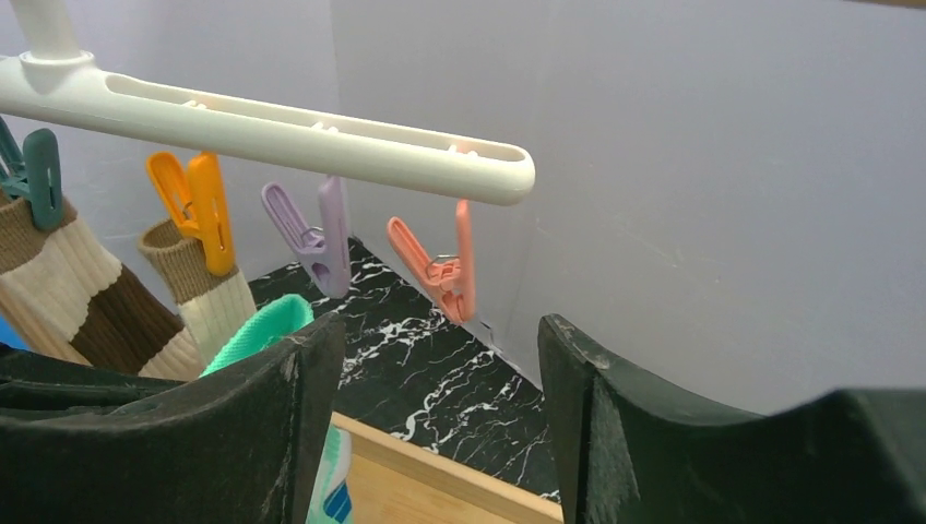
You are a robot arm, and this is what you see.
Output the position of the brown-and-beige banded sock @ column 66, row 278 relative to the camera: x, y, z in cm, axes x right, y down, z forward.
(-21.4, 0.6, 25.2)

